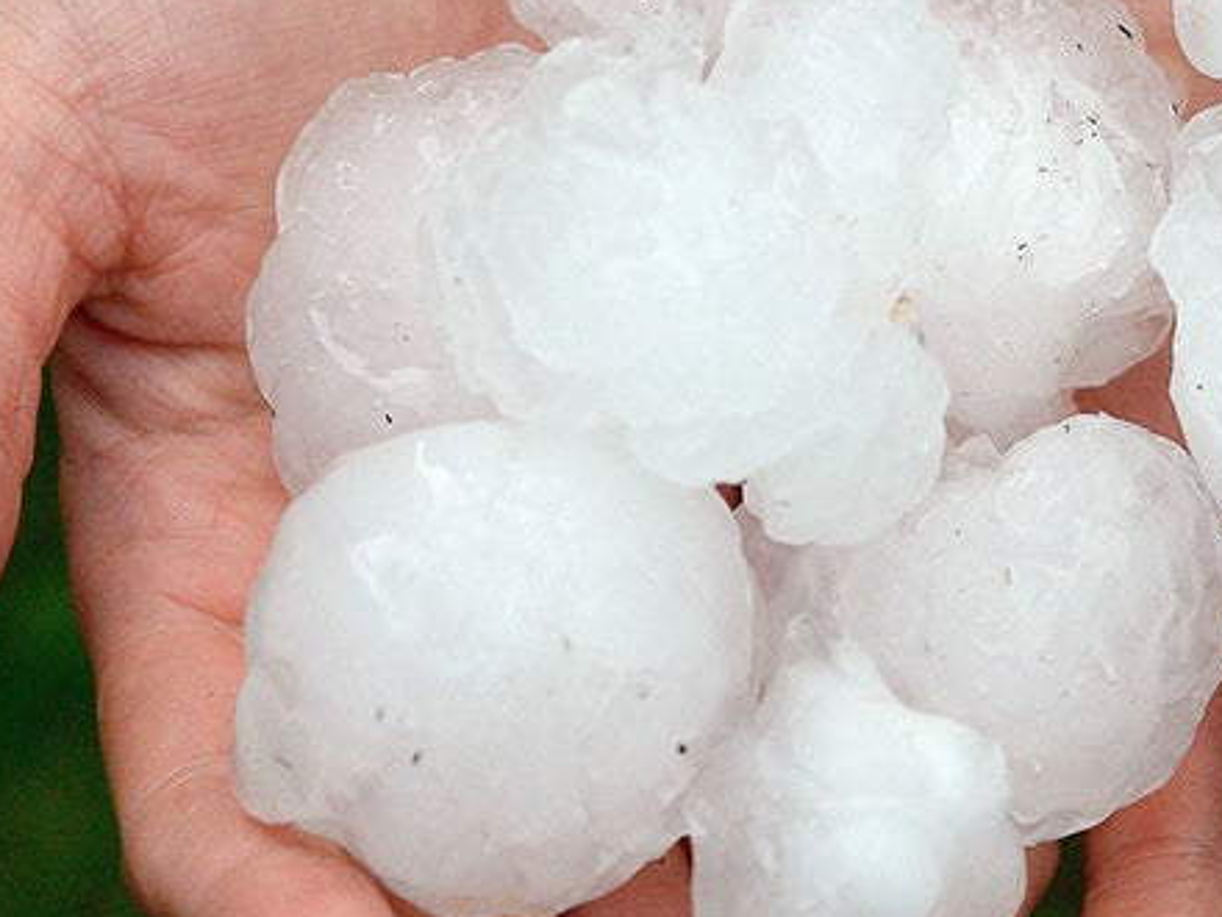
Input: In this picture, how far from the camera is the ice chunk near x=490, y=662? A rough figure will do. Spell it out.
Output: thirteen inches
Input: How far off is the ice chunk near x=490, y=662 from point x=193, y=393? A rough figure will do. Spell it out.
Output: three inches
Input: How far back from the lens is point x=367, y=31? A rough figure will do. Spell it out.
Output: sixteen inches
